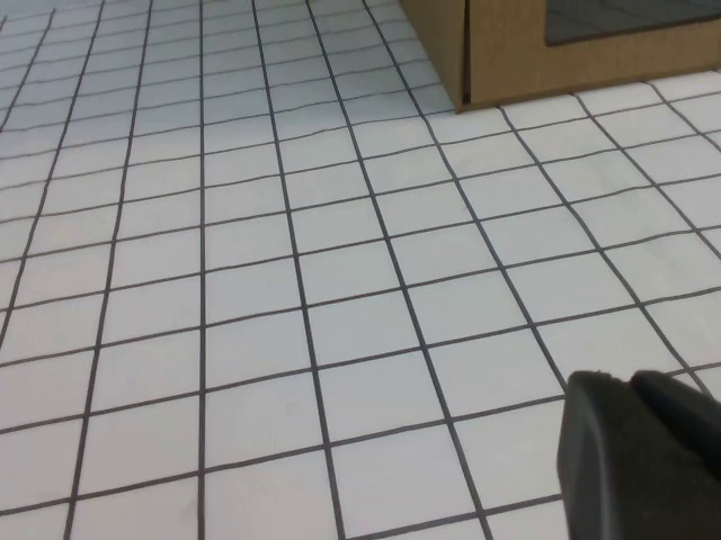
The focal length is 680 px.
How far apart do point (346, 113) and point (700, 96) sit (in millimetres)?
218

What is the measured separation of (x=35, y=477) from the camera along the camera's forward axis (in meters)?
0.260

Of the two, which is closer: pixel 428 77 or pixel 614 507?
pixel 614 507

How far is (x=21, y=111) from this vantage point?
1.597 feet

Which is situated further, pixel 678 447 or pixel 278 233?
pixel 278 233

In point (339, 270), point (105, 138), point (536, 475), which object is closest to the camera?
point (536, 475)

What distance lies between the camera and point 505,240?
0.337 m

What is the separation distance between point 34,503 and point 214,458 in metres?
0.066

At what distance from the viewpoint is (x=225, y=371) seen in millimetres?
290

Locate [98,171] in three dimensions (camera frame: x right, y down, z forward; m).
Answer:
(-0.155, -0.066, 0.419)

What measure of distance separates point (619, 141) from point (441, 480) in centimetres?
24.4

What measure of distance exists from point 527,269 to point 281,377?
0.413ft

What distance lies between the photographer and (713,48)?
43.4 centimetres

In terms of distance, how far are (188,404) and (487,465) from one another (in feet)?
0.396

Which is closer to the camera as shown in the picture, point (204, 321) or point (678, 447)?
point (678, 447)

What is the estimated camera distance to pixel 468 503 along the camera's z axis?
0.774ft

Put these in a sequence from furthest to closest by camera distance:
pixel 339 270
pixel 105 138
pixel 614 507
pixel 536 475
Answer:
pixel 105 138 → pixel 339 270 → pixel 536 475 → pixel 614 507

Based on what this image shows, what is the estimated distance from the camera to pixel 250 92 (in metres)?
0.479

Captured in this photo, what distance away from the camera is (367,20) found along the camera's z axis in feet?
1.815

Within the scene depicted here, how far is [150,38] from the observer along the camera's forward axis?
1.850 ft

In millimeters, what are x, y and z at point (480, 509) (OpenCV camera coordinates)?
(43, 79, 234)

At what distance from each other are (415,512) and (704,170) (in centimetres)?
25.1

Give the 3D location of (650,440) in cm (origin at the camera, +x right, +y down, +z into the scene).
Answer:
(3.9, 2.1, 9.0)
